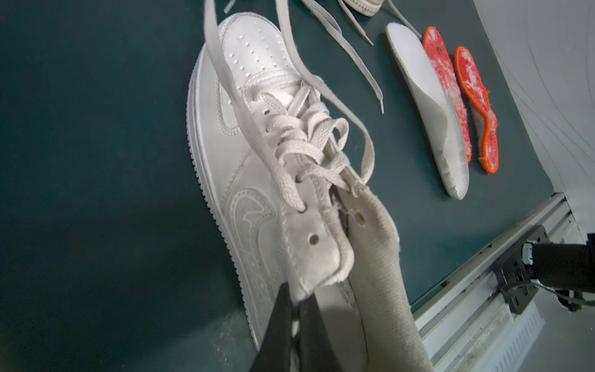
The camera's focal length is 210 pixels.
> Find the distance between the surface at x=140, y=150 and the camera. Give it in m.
About 0.147 meters
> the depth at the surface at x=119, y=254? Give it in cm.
About 13.1 centimeters
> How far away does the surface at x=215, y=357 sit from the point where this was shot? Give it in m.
About 0.141 meters
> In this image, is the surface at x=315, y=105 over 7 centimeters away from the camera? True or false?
True
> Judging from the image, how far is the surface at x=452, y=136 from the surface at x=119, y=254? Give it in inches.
About 14.5 inches
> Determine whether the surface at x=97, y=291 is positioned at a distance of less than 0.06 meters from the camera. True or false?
False
